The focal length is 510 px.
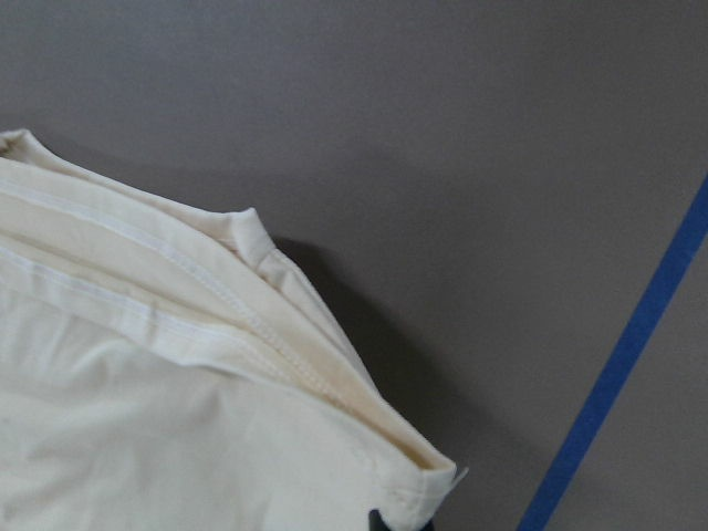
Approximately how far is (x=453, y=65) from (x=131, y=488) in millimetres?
230

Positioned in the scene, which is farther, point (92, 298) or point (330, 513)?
point (92, 298)

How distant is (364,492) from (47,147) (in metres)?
0.24

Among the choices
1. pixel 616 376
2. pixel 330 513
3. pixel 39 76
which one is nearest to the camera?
pixel 330 513

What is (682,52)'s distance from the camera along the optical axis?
19.5 centimetres

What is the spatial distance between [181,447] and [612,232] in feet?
0.65

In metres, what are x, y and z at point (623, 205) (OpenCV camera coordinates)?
(0.109, -0.024, 0.207)

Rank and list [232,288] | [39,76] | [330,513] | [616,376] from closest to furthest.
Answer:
[330,513] → [232,288] → [616,376] → [39,76]

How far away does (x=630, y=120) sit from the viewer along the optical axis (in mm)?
203

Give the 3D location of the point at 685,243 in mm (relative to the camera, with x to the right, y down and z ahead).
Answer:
(132, -8, 204)

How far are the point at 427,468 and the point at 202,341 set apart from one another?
0.10 m

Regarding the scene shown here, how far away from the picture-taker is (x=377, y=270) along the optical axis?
23.5 centimetres

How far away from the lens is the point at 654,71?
19.9cm

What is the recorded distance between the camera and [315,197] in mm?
238

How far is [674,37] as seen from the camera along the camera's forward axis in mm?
195

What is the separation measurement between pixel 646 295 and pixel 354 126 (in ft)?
0.47

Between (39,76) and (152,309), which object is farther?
(39,76)

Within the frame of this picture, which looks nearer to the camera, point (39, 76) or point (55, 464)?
point (55, 464)

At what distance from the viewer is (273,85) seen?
0.24 m

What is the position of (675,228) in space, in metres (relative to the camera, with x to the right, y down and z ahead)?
(0.128, -0.014, 0.204)

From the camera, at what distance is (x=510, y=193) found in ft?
0.71

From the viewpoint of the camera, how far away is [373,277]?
23.6cm

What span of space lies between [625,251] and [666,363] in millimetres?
49
